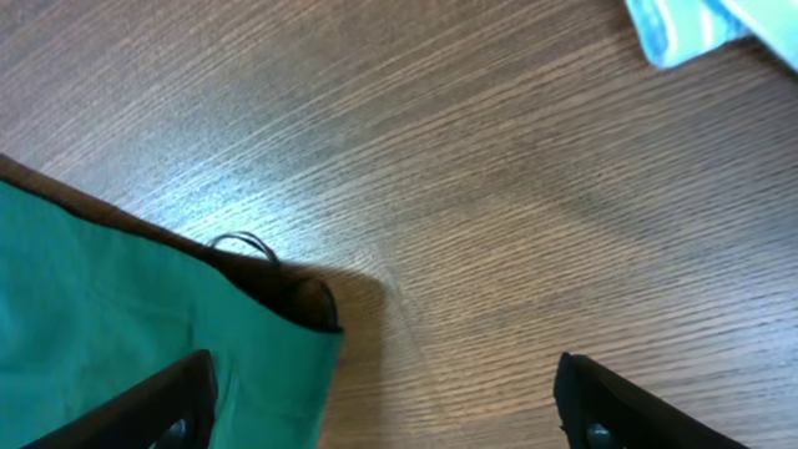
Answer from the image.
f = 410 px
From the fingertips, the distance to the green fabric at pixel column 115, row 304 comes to 22.1 centimetres.
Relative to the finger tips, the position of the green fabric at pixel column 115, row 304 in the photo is higher.
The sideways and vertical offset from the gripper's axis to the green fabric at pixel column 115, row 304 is 16.8 centimetres to the left and 7.3 centimetres down.
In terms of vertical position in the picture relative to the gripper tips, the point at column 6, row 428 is further down.
